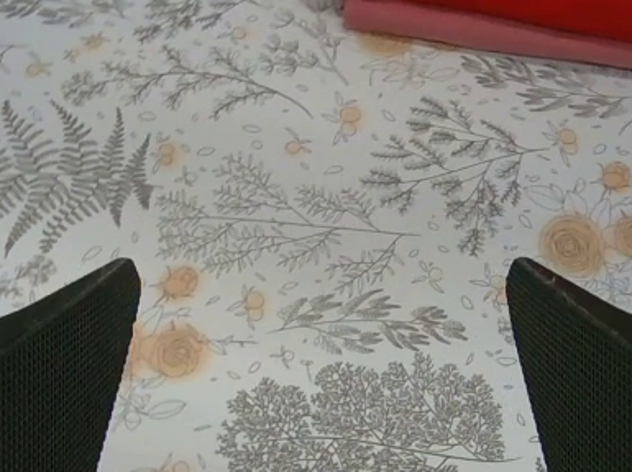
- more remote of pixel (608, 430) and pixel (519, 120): Pixel (519, 120)
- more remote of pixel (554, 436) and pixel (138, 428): Pixel (138, 428)
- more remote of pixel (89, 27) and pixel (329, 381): Pixel (89, 27)
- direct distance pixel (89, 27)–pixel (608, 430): 41.1 centimeters
